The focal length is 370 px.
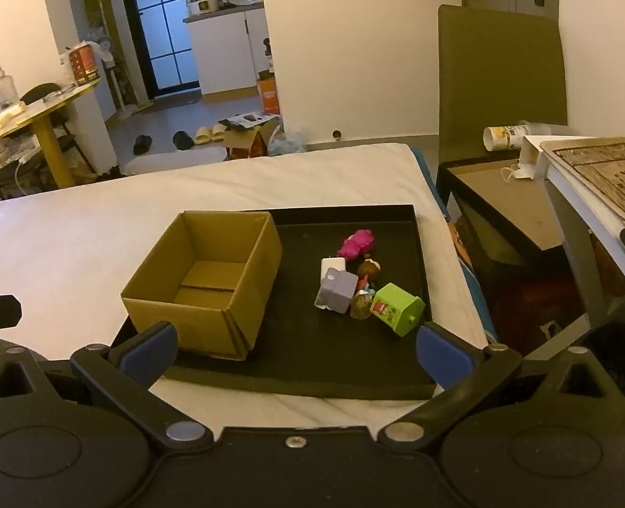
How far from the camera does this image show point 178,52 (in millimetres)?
2914

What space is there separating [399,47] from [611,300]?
4.712 feet

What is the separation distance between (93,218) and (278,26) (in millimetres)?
1211

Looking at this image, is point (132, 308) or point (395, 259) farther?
point (395, 259)

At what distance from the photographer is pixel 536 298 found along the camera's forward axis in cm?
66.1

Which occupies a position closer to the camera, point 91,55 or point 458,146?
point 458,146

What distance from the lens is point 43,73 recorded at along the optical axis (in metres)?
1.458

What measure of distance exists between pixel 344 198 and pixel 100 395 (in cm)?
67.6

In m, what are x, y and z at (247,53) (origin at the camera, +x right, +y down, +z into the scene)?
(-0.489, -1.532, 2.537)

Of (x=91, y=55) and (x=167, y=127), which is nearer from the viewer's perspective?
(x=91, y=55)

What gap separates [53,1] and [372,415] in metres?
2.262

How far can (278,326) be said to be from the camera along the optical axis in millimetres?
498

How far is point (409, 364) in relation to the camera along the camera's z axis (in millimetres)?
429

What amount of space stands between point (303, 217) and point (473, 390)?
60.1 cm

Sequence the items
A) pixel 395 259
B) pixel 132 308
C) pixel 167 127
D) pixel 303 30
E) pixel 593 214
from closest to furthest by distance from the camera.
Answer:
1. pixel 593 214
2. pixel 132 308
3. pixel 395 259
4. pixel 303 30
5. pixel 167 127

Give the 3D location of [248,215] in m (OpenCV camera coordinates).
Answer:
(-0.093, -0.056, 0.541)

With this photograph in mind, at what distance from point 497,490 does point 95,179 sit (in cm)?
221.7

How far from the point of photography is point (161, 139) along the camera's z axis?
231.0 centimetres

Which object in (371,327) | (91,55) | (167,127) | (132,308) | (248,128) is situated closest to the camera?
(132,308)

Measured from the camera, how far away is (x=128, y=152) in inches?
87.63

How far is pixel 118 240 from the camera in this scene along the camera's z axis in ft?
2.303

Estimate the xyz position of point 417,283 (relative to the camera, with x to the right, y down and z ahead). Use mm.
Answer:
(153, 43, 529)

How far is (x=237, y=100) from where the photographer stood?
269.3 cm
